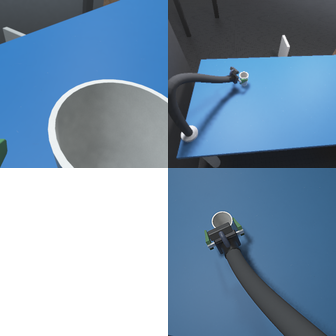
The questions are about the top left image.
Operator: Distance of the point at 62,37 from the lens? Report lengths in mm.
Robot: Around 397 millimetres.
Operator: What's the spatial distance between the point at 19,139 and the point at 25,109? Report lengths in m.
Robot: Around 0.043 metres.
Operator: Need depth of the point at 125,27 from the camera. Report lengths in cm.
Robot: Around 45.9 centimetres.
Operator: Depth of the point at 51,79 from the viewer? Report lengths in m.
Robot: Around 0.269 metres.
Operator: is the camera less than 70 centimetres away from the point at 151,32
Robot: Yes.
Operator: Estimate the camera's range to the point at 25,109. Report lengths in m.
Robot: Around 0.218 metres.
